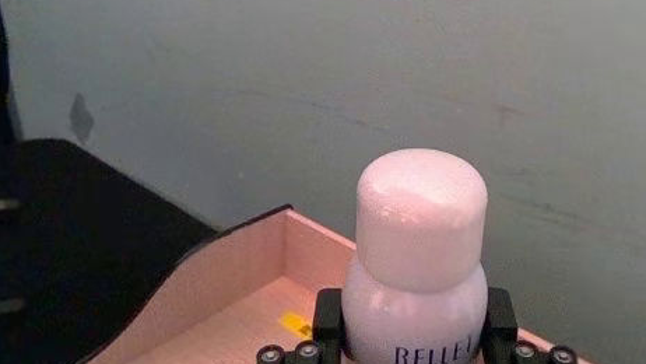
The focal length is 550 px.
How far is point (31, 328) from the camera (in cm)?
44.9
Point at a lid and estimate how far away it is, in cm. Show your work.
Position in the image: (422, 198)
Edges: (418, 290), (424, 149)
Apparent size = √((424 - 418)² + (290 - 149)²) = 141 px
Physical size ≈ 3.6 cm
Distance = focal length × physical size / apparent size = 550 × 3.6 / 141 = 14.0 cm
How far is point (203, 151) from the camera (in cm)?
59.5
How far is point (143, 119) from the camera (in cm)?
65.5
